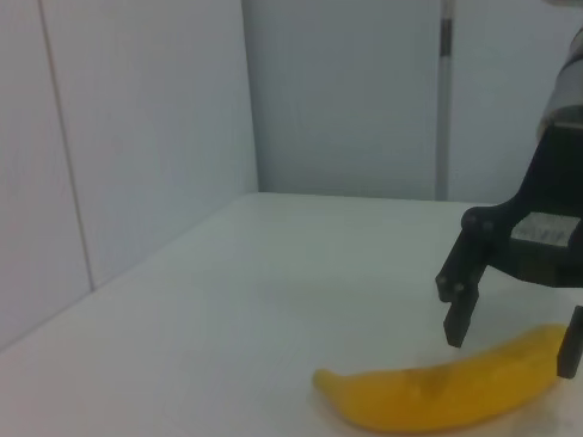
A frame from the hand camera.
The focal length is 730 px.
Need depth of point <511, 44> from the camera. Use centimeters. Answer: It's about 79.3cm away.
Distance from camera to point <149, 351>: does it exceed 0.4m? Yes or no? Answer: Yes
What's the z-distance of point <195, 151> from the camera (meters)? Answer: Looks like 0.809m.
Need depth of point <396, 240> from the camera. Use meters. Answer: Its depth is about 0.734m.
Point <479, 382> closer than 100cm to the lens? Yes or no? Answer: Yes
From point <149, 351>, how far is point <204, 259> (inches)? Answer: approx 7.3in
